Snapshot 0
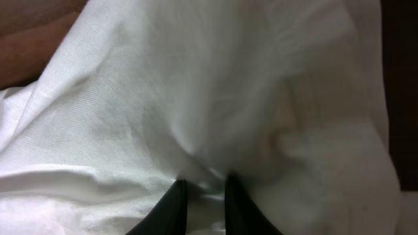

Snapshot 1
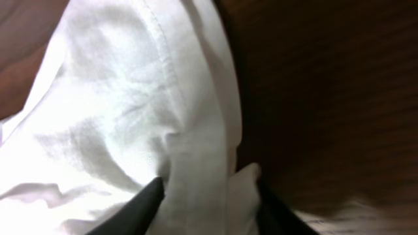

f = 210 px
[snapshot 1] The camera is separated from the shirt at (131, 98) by 0.099 meters.
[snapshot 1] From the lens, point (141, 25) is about 0.089 meters away.
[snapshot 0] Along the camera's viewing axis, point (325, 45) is 0.081 meters out.
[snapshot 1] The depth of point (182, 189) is 0.082 meters.
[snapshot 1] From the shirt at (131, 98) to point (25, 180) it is 0.134 meters.
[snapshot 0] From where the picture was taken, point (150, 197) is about 0.104 meters away.
